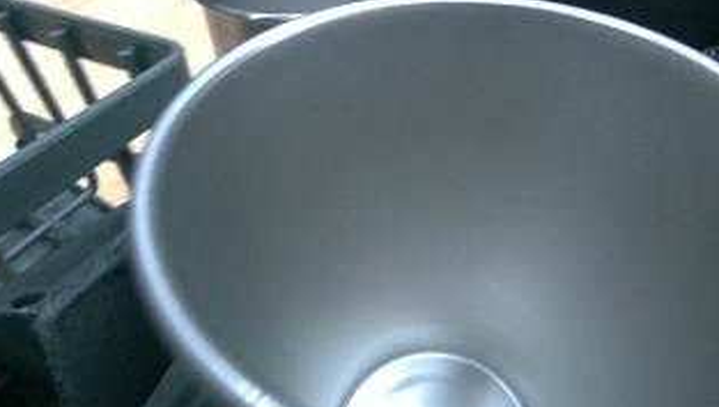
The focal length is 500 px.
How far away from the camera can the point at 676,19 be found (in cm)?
90.7

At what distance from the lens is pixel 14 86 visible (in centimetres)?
29.3

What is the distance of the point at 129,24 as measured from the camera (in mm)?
343

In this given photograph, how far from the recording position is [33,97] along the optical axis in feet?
0.933

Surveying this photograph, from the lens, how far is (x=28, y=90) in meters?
0.289

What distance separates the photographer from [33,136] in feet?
0.520

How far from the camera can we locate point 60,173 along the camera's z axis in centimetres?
8.5

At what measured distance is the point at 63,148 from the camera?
8.4 centimetres

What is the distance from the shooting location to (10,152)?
252 millimetres
